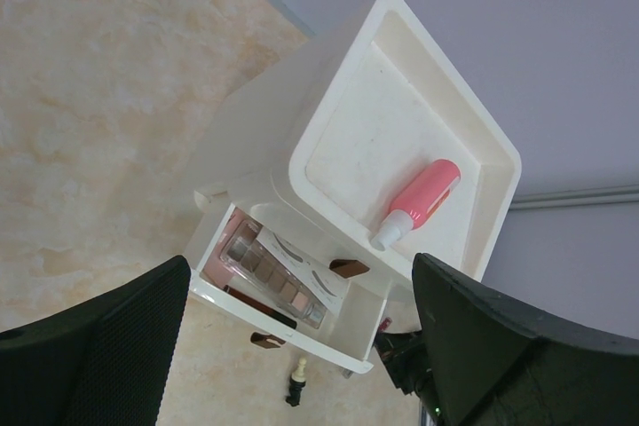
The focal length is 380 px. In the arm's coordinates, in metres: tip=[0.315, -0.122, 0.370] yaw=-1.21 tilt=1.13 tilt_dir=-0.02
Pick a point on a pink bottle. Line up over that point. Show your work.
Pink bottle: pixel (421, 197)
Going straight down, the gripper lands at: (101, 262)
Offset right in the image ≈ 0.199 m
Offset up in the image ≈ 0.059 m
Image right, in the arm's axes = (cos(yaw), sin(yaw)) = (cos(-1.21), sin(-1.21)) = (0.353, -0.936)
Image up, in the arm's axes = (-sin(yaw), cos(yaw)) = (0.936, 0.353)
Move = offset right × image right + offset up × image up = 0.199 × (0.353, -0.936) + 0.059 × (0.936, 0.353) = (0.125, -0.165) m
Goal = tip + move = (0.315, -0.122) + (0.125, -0.165) = (0.440, -0.287) m
Length of the move = √(0.125² + (-0.165)²) = 0.207 m
Lined up before moving (within 0.02 m)? 0.207 ≥ 0.02, so no
